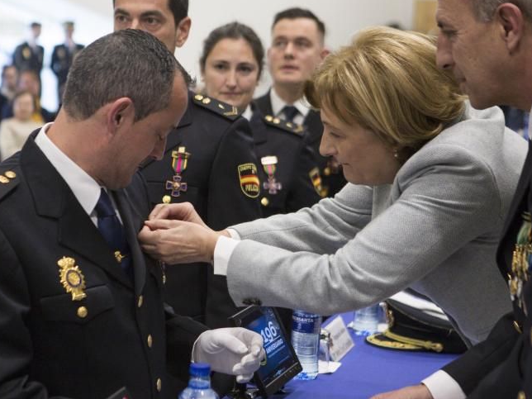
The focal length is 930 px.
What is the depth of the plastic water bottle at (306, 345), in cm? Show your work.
Opposite edges: (307, 312), (303, 379)
Physical size ≈ 18.4 cm
Apparent size = √((307 - 303)² + (379 - 312)²) = 67 px
Distance from the camera = focal length · physical size / apparent size = 930 · 18.4 / 67 = 255.4 cm
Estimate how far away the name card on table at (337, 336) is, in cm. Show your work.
Opposite edges: (337, 315), (337, 362)
Physical size ≈ 13.9 cm
Apparent size = 362 - 315 = 47 px
Distance from the camera = focal length · physical size / apparent size = 930 · 13.9 / 47 = 275.0 cm
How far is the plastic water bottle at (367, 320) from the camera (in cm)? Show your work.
Opposite edges: (365, 307), (365, 336)
Physical size ≈ 9.7 cm
Apparent size = 336 - 307 = 29 px
Distance from the camera = focal length · physical size / apparent size = 930 · 9.7 / 29 = 311.1 cm
